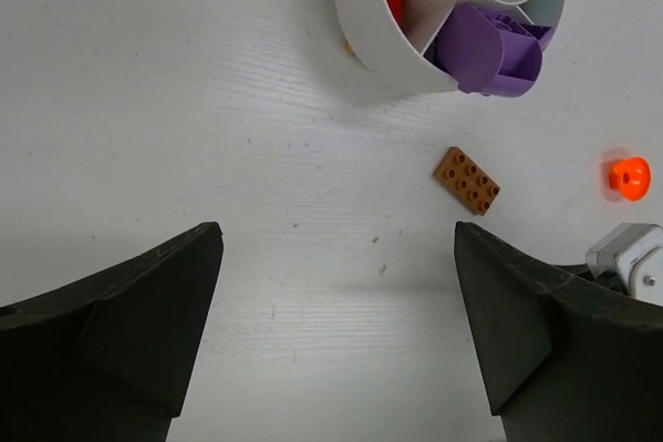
* **distance, fingertips to the orange round lego:** 427mm
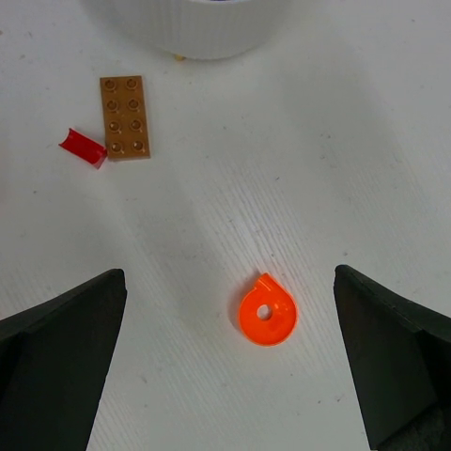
* **distance, fingertips to the brown studded plate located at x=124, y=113:** 191mm
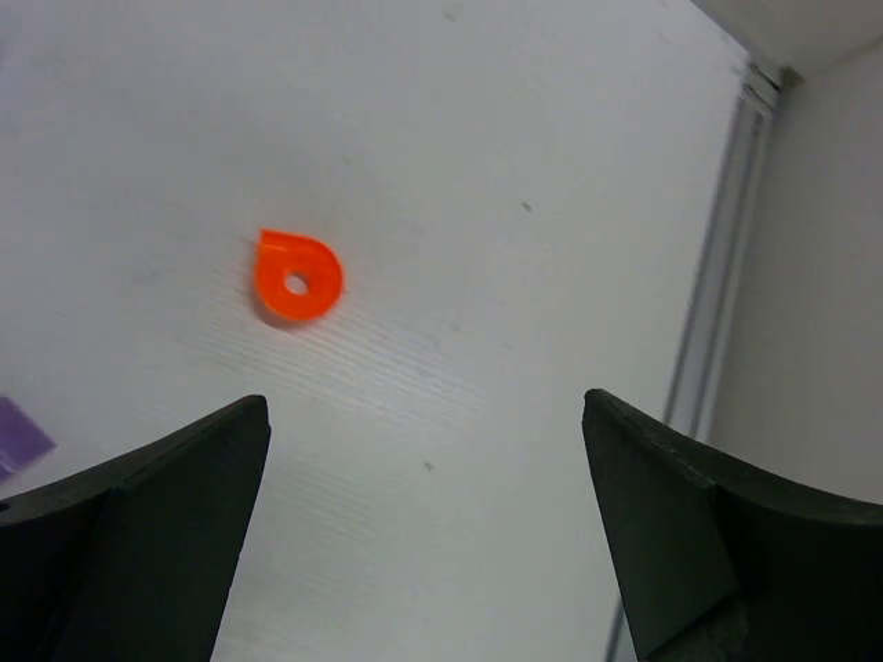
* **distance, fingertips to the small purple brick:** 205mm
